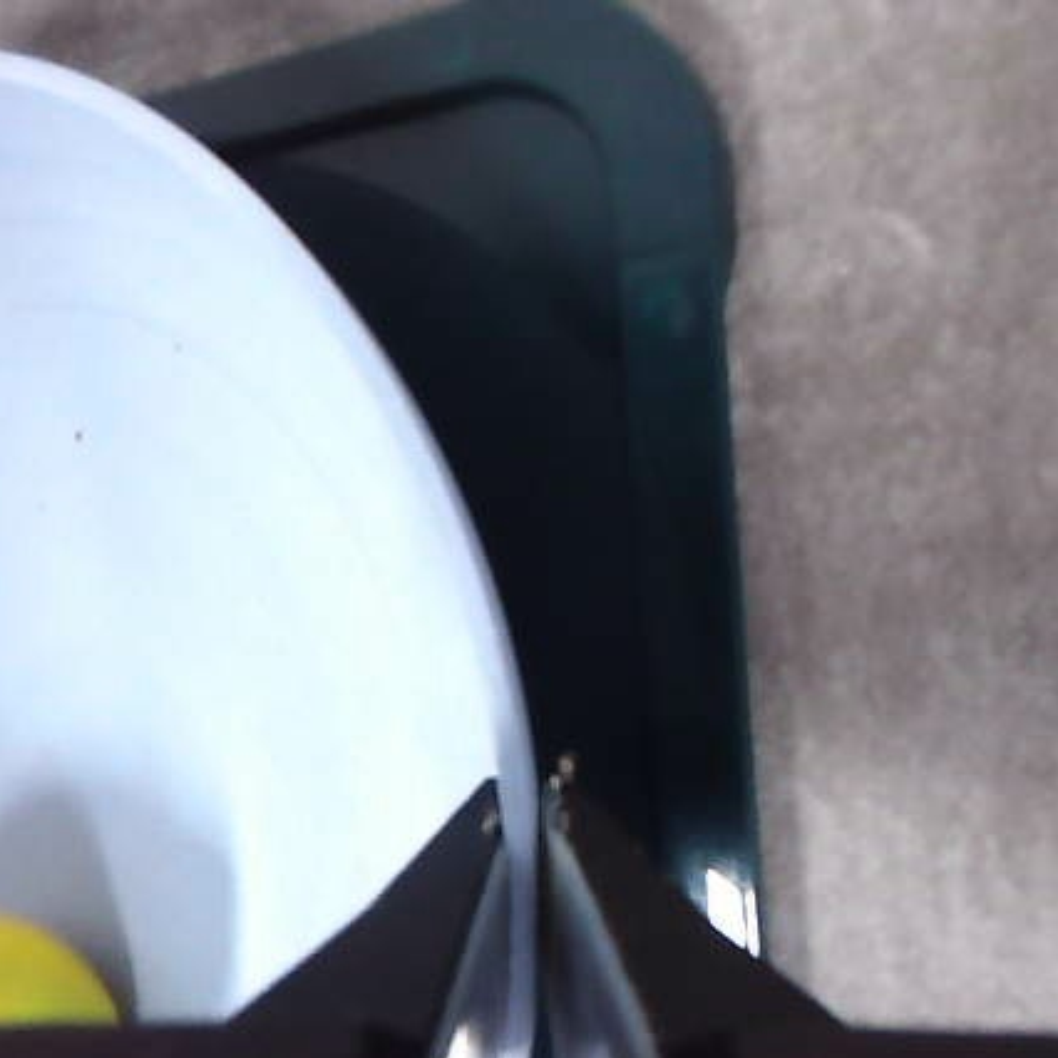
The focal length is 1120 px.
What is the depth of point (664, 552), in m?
0.140
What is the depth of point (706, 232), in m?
0.133
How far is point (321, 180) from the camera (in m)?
0.154
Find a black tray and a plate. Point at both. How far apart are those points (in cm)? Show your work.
Black tray: pixel (500, 172), depth ≈ 14.3 cm
Plate: pixel (115, 644), depth ≈ 17.5 cm
Gap in the image plane ≈ 8.7 cm
Depth gap = 17.5 − 14.3 = 3.2 cm
Straight-line distance = √(gap in the image plane² + depth gap²) = √(8.7² + 3.2²) = 9.3 cm
